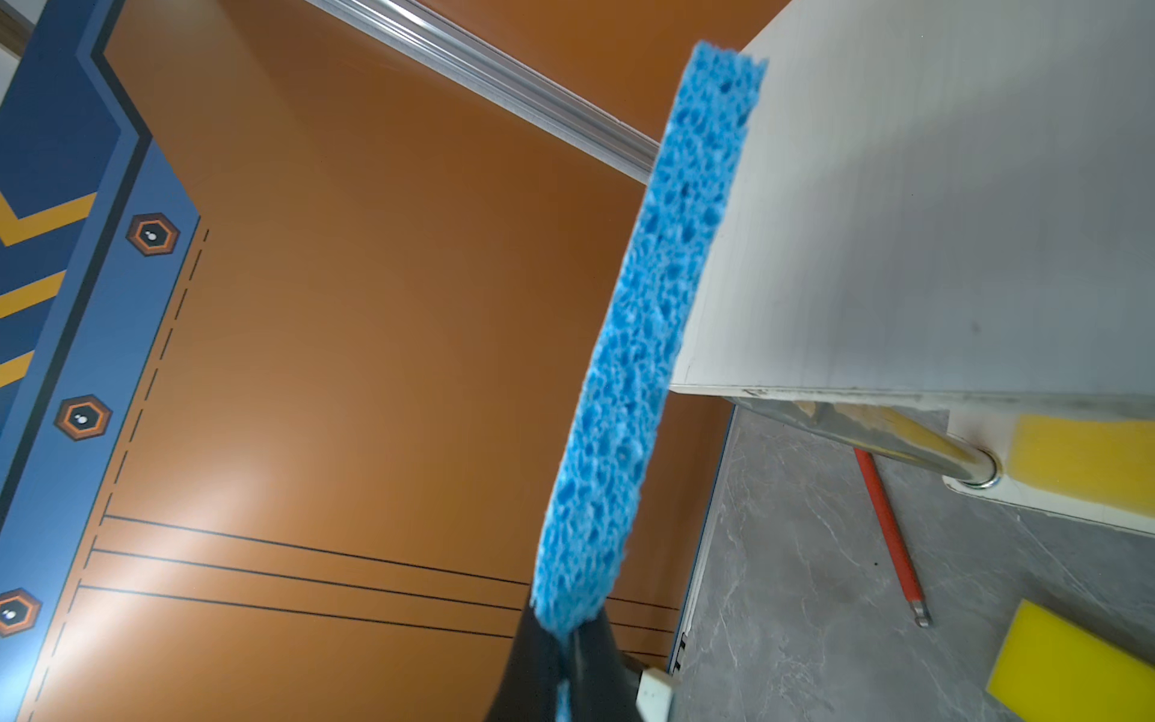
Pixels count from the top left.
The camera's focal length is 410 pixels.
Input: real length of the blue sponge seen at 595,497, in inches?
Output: Taking its longest dimension, the blue sponge seen at 595,497 measures about 4.0 in.
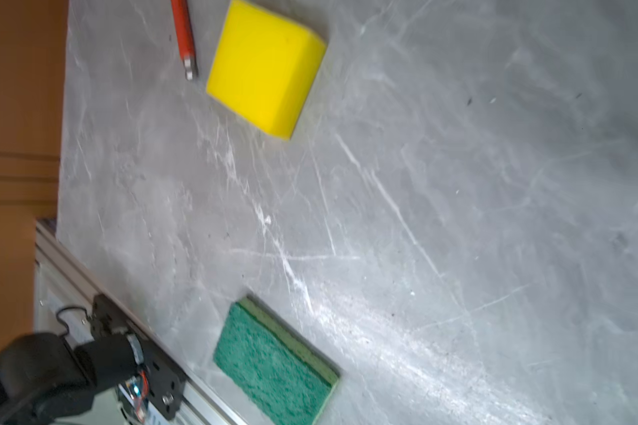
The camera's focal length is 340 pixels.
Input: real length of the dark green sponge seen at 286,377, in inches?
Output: Taking its longest dimension, the dark green sponge seen at 286,377 measures about 4.5 in.
